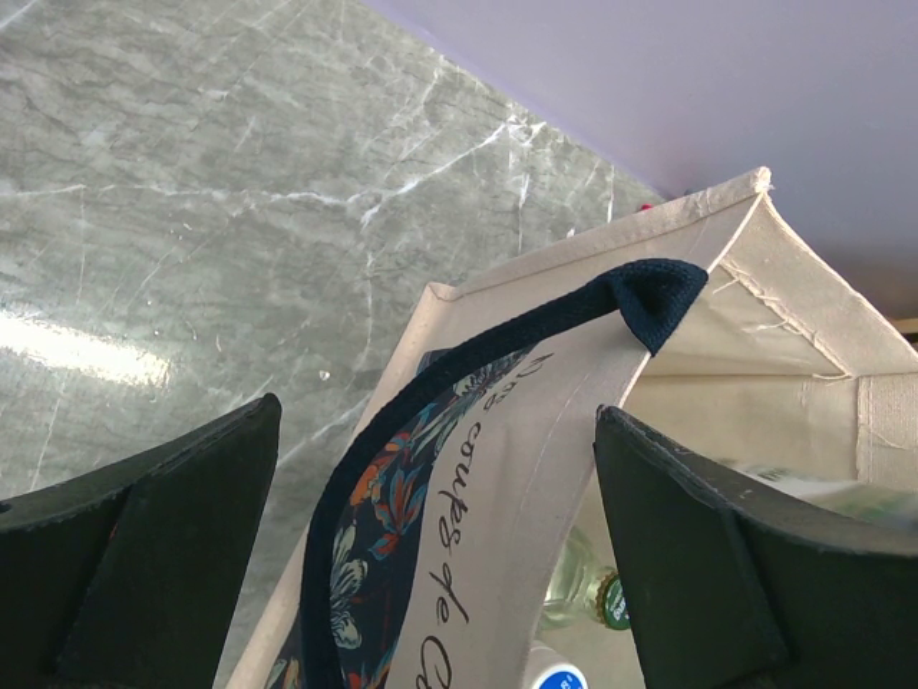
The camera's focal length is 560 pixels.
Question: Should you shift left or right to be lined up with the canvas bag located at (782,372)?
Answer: right

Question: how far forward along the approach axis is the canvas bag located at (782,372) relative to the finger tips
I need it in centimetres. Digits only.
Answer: 9.2

